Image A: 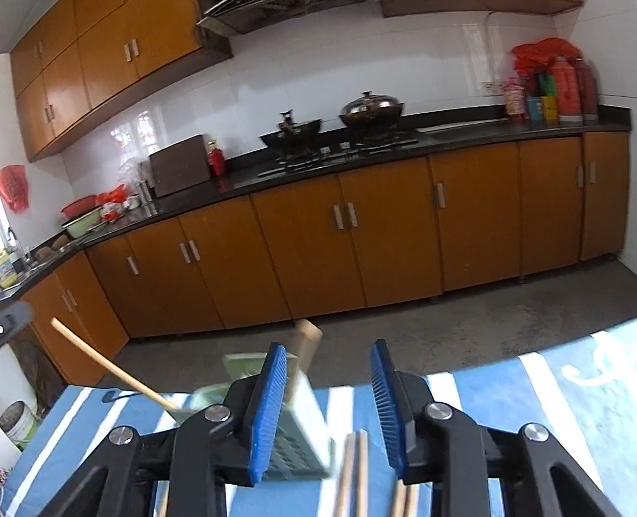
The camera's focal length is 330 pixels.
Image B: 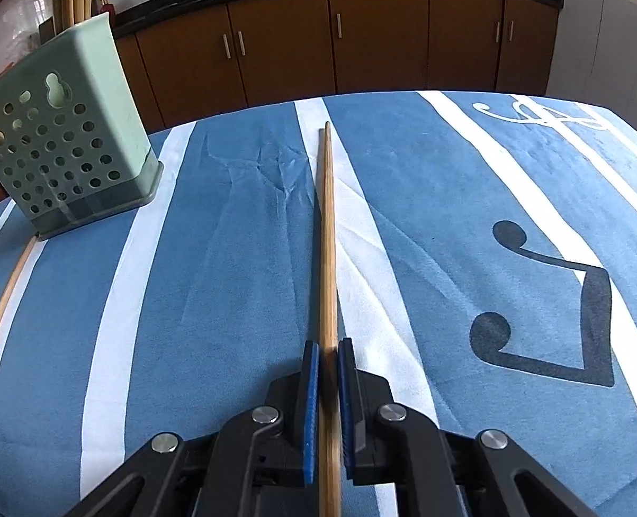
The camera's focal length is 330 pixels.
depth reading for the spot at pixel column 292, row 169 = 0.2 meters
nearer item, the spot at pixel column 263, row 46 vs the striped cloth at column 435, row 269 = the striped cloth at column 435, row 269
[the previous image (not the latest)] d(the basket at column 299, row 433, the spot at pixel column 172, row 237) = 1.4 meters
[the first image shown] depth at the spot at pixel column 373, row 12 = 1.4 meters
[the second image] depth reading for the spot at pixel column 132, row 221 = 0.2 meters
